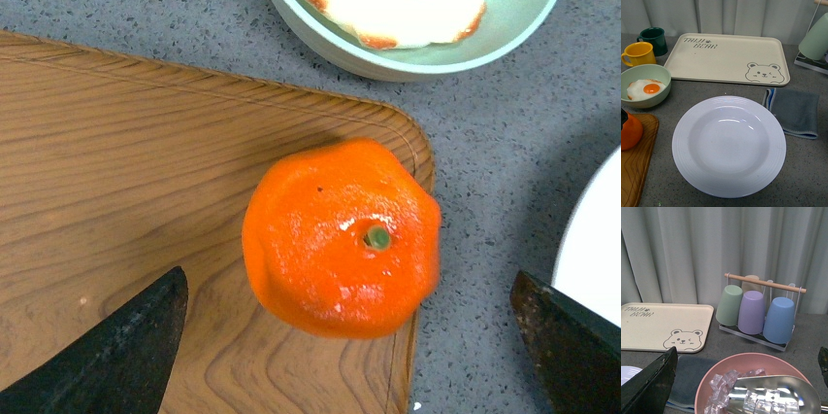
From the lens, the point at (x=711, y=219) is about 21.3 inches away.
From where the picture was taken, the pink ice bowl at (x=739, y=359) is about 13.9 inches away.
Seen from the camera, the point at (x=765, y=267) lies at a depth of 23.8 inches.
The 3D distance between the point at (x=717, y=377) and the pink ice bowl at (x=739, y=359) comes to 2.2 inches.
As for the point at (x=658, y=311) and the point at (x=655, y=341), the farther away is the point at (x=658, y=311).
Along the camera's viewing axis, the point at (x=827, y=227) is 21.9 inches out.
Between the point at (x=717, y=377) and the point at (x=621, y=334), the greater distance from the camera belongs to the point at (x=621, y=334).
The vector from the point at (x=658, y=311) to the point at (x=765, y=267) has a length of 17.6 inches.
